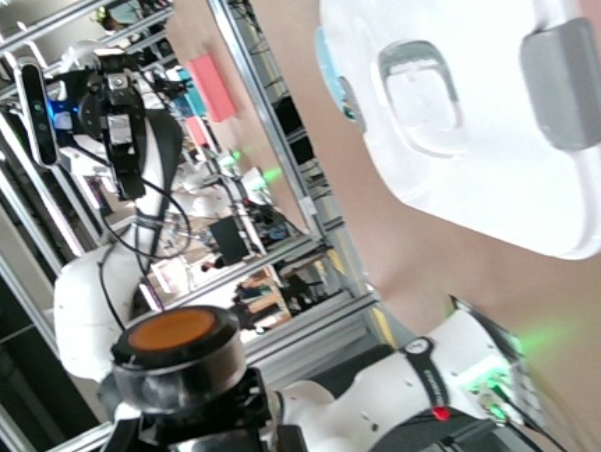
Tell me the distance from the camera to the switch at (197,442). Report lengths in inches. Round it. 5 inches
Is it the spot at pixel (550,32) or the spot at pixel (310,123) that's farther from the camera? The spot at pixel (310,123)
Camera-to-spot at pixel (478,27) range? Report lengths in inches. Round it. 13 inches
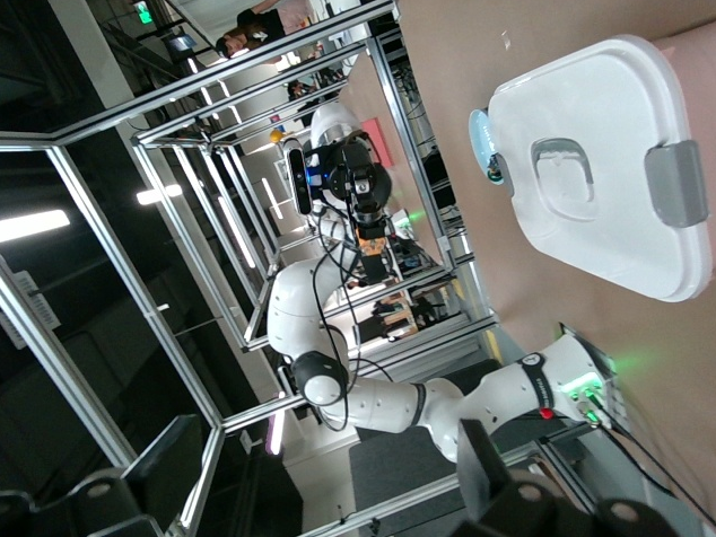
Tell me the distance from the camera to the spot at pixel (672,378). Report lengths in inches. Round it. 27 inches
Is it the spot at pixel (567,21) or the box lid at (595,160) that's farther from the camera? The spot at pixel (567,21)
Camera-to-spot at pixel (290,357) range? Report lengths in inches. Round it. 33 inches
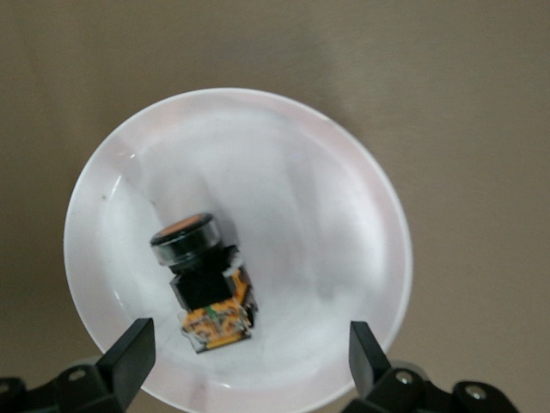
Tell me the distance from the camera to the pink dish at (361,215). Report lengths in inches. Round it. 7 inches
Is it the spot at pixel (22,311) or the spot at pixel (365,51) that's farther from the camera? The spot at pixel (22,311)
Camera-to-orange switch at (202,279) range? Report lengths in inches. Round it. 6 inches
